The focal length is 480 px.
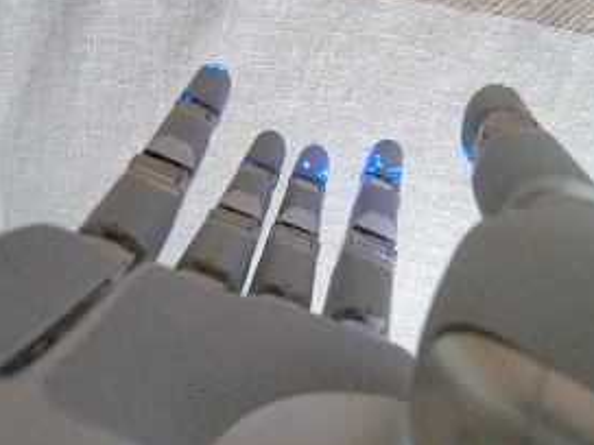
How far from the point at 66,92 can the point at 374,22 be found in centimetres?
40.2

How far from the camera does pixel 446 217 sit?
66.0 cm

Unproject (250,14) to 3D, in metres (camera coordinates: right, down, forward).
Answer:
(-0.054, -0.227, 0.556)

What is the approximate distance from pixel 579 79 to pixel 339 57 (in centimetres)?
28.4

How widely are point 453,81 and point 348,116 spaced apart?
0.436 feet

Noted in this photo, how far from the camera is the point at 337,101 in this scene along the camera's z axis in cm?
59.6

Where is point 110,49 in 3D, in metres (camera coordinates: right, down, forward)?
(-0.230, -0.200, 0.597)

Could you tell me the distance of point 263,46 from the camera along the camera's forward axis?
1.883ft

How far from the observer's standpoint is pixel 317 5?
1.778ft

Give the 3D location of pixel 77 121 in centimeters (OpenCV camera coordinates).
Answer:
(-29.1, -12.7, 65.3)

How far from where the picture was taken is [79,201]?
2.359 ft

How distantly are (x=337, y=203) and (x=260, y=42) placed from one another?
0.225 m

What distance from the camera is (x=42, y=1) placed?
575 millimetres

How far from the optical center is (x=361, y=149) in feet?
2.053

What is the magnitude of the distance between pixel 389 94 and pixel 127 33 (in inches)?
12.87

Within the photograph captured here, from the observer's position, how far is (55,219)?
0.739 metres

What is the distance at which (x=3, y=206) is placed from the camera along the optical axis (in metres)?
0.738
